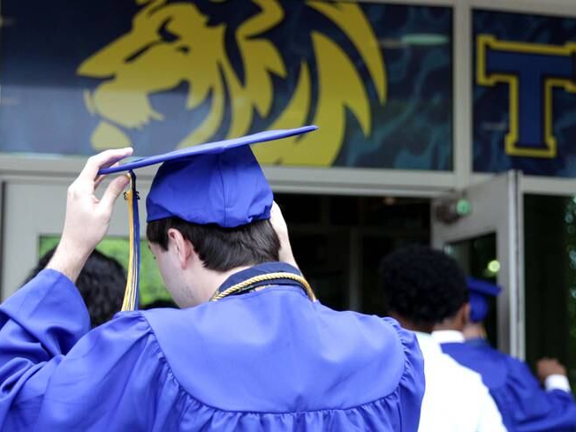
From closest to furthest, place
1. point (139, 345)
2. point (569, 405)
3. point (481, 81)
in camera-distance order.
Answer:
point (139, 345) < point (569, 405) < point (481, 81)

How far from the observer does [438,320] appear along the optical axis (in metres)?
3.59

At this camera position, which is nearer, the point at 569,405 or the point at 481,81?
the point at 569,405

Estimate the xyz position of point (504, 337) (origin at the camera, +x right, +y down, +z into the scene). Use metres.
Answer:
(0.95, 0.53, 4.69)

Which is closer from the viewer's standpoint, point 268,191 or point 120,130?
point 268,191

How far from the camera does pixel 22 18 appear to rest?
190 inches

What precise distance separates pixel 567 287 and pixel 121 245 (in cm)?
360

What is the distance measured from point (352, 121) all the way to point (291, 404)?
348 centimetres

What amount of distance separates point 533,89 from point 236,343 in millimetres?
3892

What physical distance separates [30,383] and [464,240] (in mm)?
3521

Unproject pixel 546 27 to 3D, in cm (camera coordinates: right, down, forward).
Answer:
(130, -95, 538)

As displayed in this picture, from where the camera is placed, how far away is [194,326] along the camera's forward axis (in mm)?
1724

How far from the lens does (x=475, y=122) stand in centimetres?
526

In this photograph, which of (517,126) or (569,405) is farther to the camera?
(517,126)

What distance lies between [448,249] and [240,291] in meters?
3.46

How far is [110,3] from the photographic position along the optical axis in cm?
492

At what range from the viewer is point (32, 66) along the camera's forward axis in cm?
478

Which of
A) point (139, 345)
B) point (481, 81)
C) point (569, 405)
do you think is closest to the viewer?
point (139, 345)

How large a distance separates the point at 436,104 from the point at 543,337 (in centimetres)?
262

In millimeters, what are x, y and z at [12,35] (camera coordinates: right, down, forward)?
(-1236, -809, 4787)

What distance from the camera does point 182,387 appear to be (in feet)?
5.53

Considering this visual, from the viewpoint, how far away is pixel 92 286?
2.69 m

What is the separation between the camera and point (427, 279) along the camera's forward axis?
362 cm
